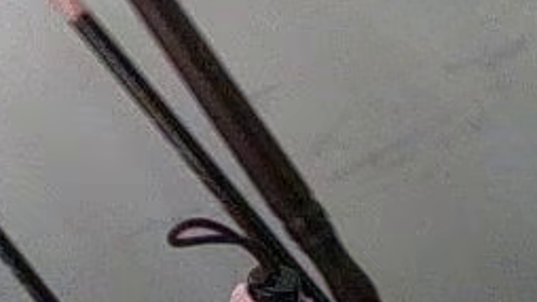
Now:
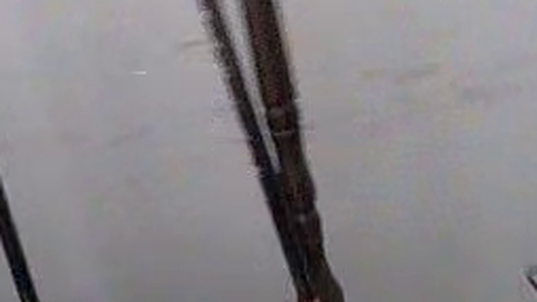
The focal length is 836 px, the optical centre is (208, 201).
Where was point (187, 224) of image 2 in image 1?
hidden
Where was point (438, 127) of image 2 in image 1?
out of view
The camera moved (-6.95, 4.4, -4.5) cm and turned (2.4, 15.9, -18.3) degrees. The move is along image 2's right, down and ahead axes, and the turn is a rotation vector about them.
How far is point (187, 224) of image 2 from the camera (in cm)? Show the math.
Same point in image 1: hidden, so can't triangulate
Depth ≈ 53.4 cm
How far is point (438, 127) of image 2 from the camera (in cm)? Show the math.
Same point in image 1: out of view, so can't triangulate
Depth ≈ 43.2 cm
